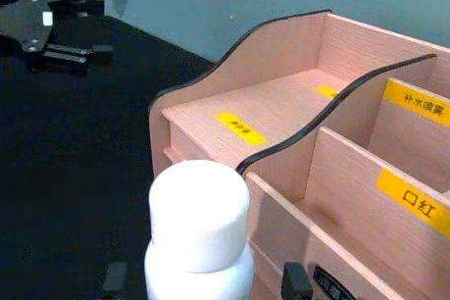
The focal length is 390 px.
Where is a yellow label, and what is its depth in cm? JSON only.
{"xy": [422, 205], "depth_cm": 19.6}
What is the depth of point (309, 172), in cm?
26.5
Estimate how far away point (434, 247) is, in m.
0.20
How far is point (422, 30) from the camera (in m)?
0.36
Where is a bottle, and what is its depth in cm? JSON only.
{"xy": [197, 259], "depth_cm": 13.1}
